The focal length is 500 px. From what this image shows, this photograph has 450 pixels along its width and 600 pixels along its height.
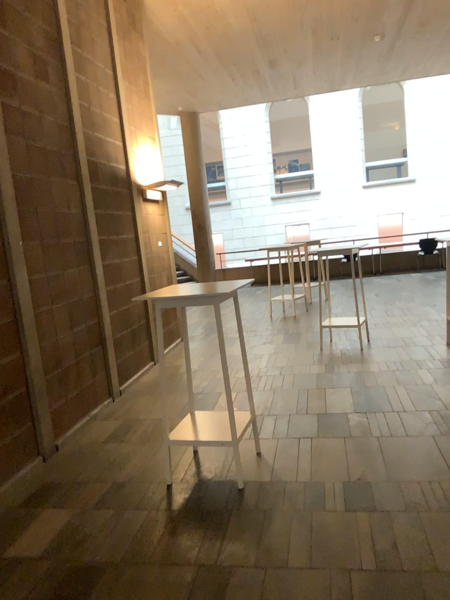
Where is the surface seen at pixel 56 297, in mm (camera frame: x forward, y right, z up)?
(3924, -1344, 5)

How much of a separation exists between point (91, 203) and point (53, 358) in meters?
1.62

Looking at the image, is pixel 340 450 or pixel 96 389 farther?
pixel 96 389

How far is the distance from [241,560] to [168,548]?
0.38 meters

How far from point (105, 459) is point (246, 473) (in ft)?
3.48

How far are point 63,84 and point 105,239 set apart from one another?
1.45 m

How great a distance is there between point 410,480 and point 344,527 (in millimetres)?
597

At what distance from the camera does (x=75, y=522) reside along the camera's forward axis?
274 cm

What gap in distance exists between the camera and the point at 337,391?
14.3ft

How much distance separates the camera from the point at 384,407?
389cm

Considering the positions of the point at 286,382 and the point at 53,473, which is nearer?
the point at 53,473

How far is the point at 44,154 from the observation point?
394cm

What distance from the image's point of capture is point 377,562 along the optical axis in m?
2.18

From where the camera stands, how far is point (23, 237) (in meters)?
3.50

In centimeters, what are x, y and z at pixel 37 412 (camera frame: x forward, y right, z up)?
(353, -134, -81)

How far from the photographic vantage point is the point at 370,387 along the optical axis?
4.39 metres

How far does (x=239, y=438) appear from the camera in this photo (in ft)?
9.71

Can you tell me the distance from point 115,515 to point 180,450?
0.57 m

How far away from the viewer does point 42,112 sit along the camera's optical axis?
397 cm

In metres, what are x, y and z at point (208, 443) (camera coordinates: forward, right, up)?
(3.01, -0.11, -0.88)
